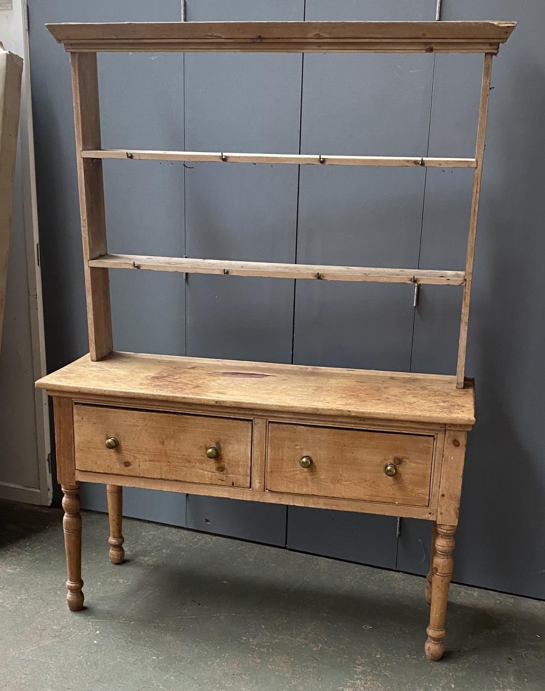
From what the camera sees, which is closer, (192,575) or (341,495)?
(341,495)

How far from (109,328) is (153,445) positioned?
578 millimetres

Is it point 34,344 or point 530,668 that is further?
point 34,344

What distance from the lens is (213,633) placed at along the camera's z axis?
2419mm

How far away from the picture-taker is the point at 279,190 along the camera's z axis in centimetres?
266

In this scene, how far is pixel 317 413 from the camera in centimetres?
214

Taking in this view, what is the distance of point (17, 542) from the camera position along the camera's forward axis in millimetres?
2988

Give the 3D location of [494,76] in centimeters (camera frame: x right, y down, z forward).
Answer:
(76, -92, 234)

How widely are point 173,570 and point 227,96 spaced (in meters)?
1.90

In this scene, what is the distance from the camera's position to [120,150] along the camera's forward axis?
2390 mm

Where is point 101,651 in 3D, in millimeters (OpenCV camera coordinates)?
(-576, 1029, 2316)

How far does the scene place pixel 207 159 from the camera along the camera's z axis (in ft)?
7.44

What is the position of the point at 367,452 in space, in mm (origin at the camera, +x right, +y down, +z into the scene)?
(299, 337, 2161)

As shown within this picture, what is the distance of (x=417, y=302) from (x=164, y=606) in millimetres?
1485

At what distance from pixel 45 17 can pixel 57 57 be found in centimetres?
16

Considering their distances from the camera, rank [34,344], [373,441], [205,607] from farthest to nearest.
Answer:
[34,344] → [205,607] → [373,441]

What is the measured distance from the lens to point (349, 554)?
2.89m

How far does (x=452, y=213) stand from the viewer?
250 cm

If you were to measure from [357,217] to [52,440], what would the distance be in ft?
5.83

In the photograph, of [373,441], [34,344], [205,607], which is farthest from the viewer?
[34,344]

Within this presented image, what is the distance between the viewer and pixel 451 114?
7.92ft

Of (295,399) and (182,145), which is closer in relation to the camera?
(295,399)

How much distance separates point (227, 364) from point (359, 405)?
0.62 metres
